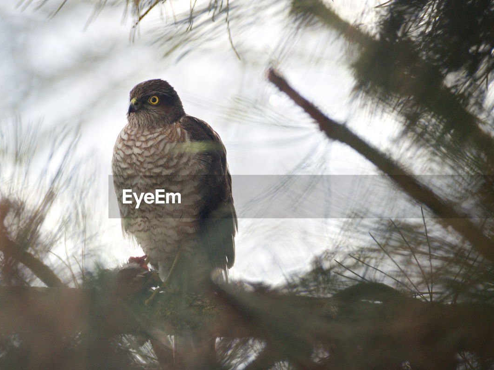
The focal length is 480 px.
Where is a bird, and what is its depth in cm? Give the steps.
Pixel: (181, 173)
Endpoints: (146, 80), (201, 283)
Size in the image = sqrt((201 - 146)^2 + (283 - 80)^2) = 210 px
Actual size: about 20.0 cm
Depth = focal length * actual size / size in the image = 480 * 20.0 / 210 = 45.7 cm
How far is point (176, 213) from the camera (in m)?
0.45
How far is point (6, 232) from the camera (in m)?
0.22
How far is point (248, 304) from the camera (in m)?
0.21
